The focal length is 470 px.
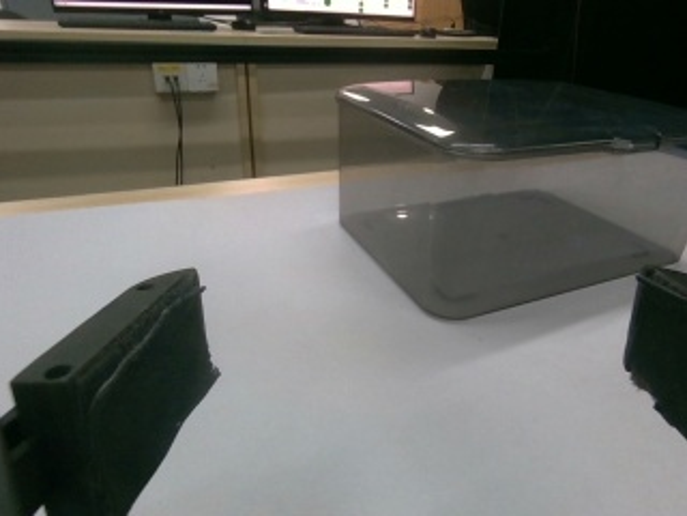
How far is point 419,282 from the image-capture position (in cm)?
26.6

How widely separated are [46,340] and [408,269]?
0.194m

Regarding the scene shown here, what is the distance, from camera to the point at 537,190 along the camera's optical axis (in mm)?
238

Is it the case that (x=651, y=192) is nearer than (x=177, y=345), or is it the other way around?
(x=177, y=345)

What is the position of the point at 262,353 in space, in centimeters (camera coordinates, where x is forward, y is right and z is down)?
(23.3, -4.0, 4.7)

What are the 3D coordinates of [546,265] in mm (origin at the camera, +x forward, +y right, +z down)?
(267, 120, 4)

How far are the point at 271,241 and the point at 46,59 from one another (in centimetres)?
119.2

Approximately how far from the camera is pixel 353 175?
329 mm

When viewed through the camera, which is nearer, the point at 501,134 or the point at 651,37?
the point at 501,134

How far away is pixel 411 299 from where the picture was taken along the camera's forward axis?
27.8cm

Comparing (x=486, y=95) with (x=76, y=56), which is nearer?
(x=486, y=95)

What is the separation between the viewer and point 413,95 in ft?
1.000

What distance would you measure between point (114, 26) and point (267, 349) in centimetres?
146.8

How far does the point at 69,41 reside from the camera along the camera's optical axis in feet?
3.857

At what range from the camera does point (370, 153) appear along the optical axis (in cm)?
29.5

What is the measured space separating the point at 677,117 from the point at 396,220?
0.196 m

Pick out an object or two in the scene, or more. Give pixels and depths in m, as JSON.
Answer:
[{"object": "box", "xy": [527, 188], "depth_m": 0.234}]

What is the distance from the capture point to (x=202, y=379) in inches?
3.63
